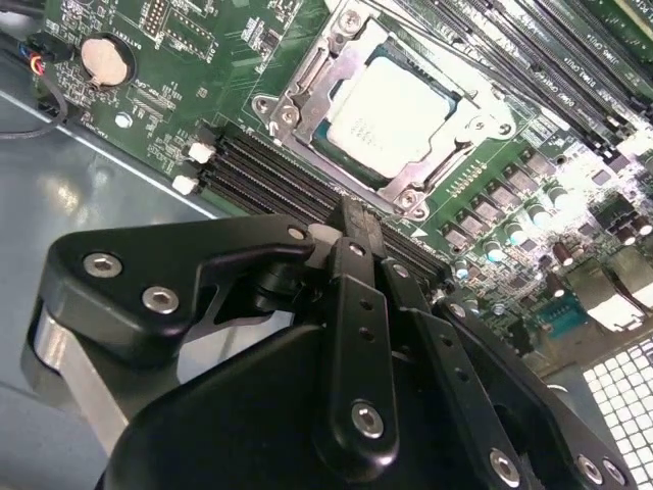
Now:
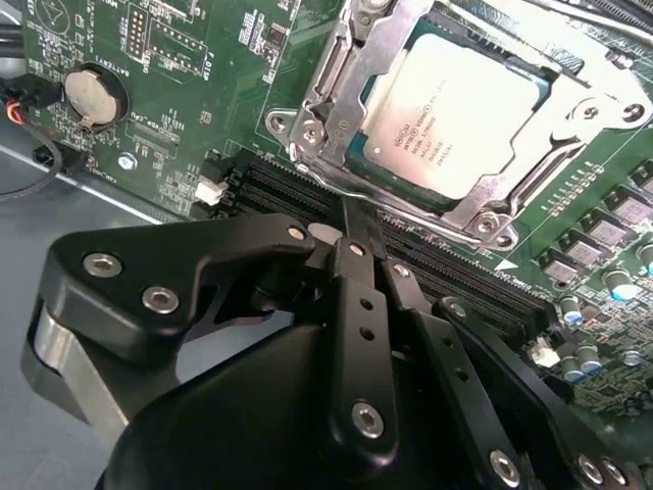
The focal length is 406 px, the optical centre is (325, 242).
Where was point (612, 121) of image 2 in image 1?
[492, 133]
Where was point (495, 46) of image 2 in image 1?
[424, 72]
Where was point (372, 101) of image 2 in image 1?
[338, 98]
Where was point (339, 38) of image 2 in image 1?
[320, 49]
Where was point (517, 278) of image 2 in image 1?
[426, 243]
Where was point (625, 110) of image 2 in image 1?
[500, 127]
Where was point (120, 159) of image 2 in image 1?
[117, 118]
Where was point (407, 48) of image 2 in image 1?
[367, 64]
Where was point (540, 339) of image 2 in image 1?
[439, 290]
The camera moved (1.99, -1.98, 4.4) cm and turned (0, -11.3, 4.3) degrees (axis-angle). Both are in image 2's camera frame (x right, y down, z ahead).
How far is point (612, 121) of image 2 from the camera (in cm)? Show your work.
Match in image 1: (492, 133)
Lens distortion: small
Corrected for the turn = (492, 133) rotated by (0, 11.3, -4.3) degrees = (585, 104)
Parallax in x = 585 - 612 = -27 px
Pixels from centre = 585 - 325 = 260 px
Depth = (focal length × move right - pixels from centre × move ahead) / parallax = (406 × 1.99 - 260 × 4.4) / (-27) = (807.94 - 1144) / (-27) = -336.06 / (-27) = 12.4 cm
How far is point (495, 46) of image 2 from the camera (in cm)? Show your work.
Match in image 1: (424, 72)
Lens distortion: small
Corrected for the turn = (424, 72) rotated by (0, 11.3, -4.3) degrees = (500, 50)
Parallax in x = 500 - 495 = 5 px, too small to triangulate
Estimated depth ≈ 11.1 cm
